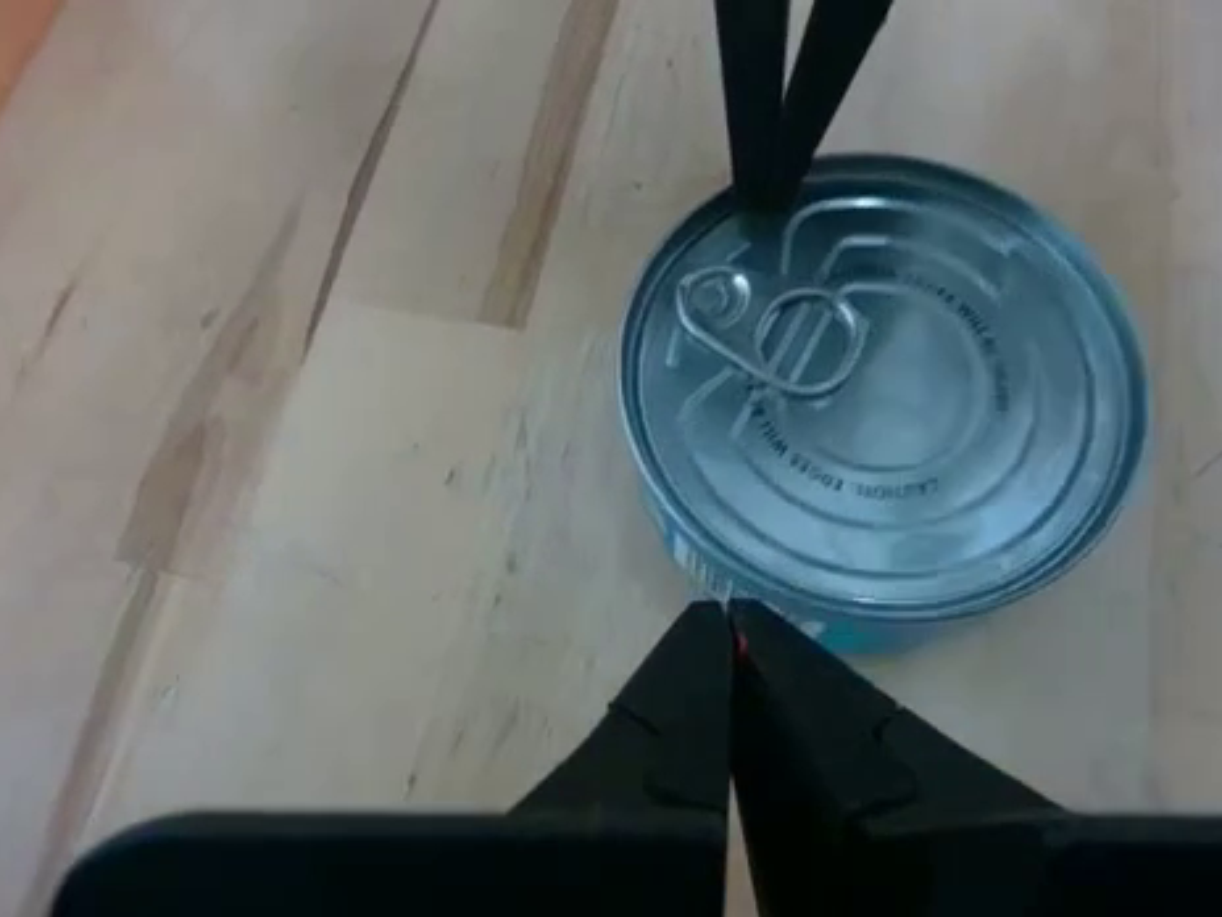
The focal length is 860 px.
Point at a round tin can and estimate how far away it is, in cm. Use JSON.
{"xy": [886, 409], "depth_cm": 13.7}
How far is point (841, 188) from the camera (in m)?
0.144
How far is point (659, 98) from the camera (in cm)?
19.9
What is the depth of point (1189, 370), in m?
0.177
